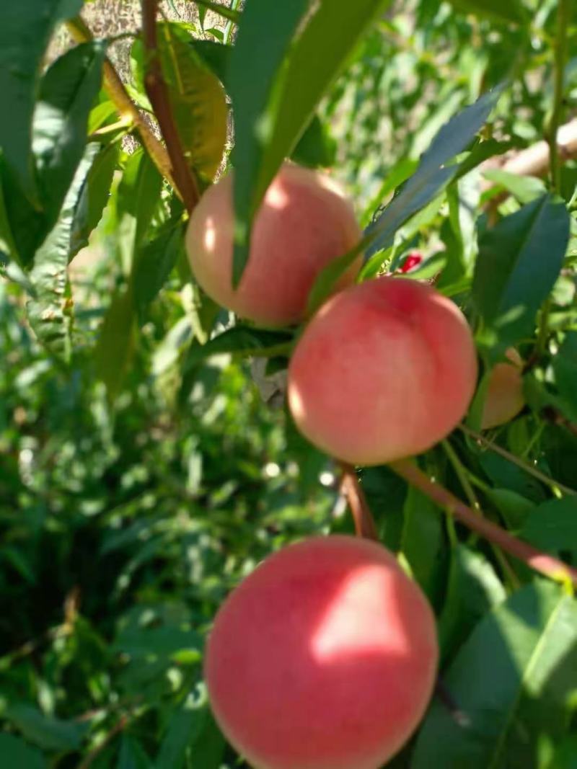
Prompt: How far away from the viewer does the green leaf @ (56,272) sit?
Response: 58.0cm

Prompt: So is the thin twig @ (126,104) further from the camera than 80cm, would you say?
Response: nope

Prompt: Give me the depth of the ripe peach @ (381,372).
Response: 45.2cm

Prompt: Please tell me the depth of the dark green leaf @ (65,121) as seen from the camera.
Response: 49.9cm

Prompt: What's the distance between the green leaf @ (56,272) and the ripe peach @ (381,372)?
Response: 18.9cm

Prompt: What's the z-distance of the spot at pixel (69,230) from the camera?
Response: 58.2cm

